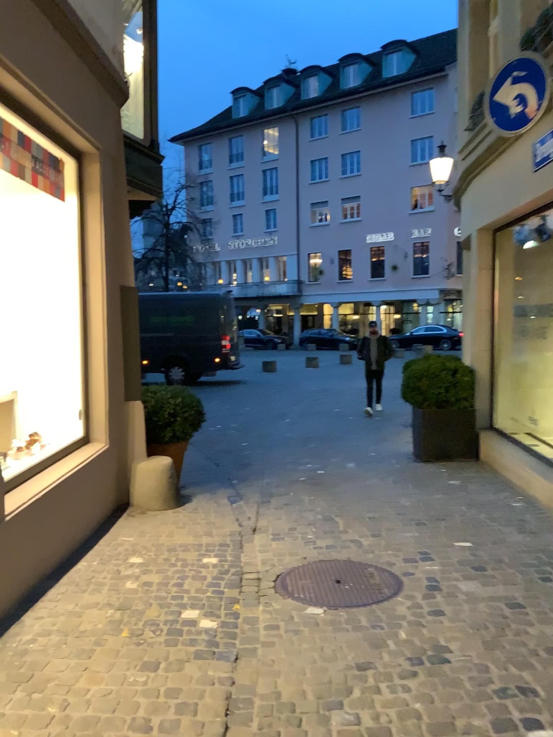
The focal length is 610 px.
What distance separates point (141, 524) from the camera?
4637mm

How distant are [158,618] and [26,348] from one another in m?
2.55

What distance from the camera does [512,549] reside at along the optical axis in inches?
153

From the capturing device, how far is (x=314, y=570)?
3.71 meters

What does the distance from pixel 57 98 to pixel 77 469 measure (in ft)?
7.84

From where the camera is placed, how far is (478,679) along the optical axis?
8.00 ft

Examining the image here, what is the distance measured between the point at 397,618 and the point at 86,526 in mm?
2335

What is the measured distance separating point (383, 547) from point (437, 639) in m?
1.30

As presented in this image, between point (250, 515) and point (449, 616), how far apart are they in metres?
2.15

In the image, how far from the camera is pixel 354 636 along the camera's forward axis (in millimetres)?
2844

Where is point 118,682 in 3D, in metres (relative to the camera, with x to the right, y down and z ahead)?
(-0.64, 1.31, 2.49)

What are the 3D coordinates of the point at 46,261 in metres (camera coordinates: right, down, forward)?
(-1.84, -0.79, 4.92)

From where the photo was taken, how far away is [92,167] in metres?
4.82

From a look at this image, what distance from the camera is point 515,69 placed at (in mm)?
4234

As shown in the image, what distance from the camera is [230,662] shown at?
8.68 feet

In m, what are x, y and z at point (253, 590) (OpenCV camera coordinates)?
(-0.12, 1.28, 3.43)

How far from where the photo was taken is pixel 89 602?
323 centimetres

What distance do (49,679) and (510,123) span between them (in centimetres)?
433
